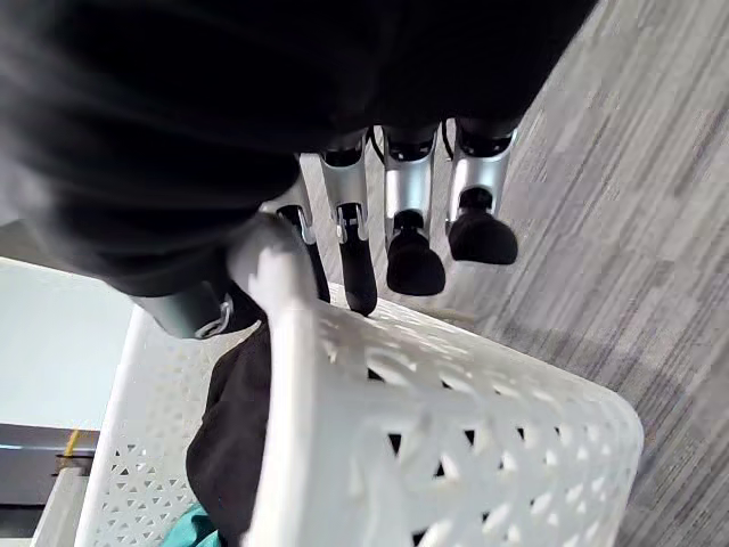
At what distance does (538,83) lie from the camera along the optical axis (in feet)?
0.25

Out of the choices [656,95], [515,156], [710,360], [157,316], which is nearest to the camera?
[157,316]

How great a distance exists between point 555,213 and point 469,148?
61.2 cm

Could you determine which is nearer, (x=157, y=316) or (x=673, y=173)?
(x=157, y=316)

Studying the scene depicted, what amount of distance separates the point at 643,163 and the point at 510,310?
11.62 inches

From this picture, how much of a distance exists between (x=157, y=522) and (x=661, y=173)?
0.74 metres

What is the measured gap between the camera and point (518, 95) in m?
0.07

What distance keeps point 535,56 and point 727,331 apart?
591 millimetres

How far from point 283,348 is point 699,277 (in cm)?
63.5

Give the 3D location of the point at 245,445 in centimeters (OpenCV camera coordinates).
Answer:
(-4.7, 7.1, 16.6)

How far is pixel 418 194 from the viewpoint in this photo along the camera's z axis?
0.456 feet

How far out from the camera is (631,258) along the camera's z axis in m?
0.54

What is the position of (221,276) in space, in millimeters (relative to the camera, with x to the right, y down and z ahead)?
(-29, -3, 84)

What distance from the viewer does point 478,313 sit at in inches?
27.37

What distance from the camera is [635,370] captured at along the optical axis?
508 mm

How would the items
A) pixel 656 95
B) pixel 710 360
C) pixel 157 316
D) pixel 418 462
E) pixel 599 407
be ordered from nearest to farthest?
pixel 418 462
pixel 157 316
pixel 599 407
pixel 710 360
pixel 656 95

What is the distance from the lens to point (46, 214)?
5.5cm

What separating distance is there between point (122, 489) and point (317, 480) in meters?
0.28

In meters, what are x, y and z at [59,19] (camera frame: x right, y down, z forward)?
(-0.033, -0.031, 0.041)

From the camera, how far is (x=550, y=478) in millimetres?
97

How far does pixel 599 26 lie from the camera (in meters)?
0.62

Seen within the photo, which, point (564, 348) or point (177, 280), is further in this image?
point (564, 348)

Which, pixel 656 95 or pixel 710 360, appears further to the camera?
pixel 656 95
